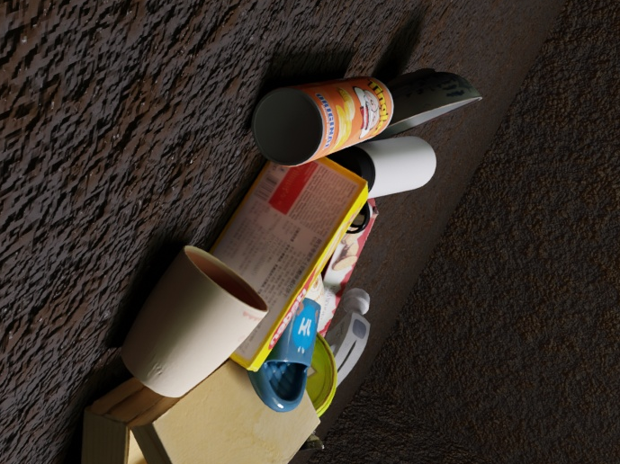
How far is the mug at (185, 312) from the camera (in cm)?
68.0
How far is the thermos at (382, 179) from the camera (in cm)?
99.0
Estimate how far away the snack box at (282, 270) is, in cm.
75.5
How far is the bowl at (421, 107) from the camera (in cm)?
98.5
